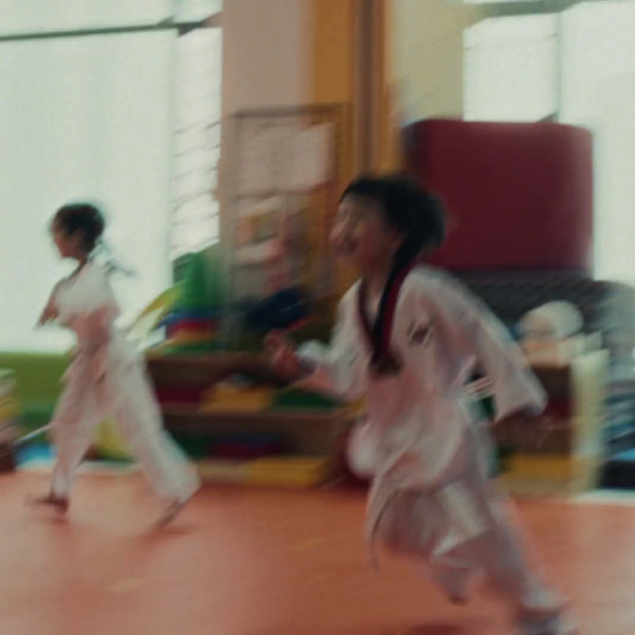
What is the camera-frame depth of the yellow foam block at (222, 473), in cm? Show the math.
Opposite edges: (197, 469), (249, 471)
Real span parallel to the image plane ≈ 28.0 cm
Span in pixels = sqrt((249 - 197)^2 + (471 - 469)^2) = 52 px
Focal length ≈ 1360 px
Distance = focal length * real span / span in pixels = 1360 * 28.0 / 52 = 732.3 cm
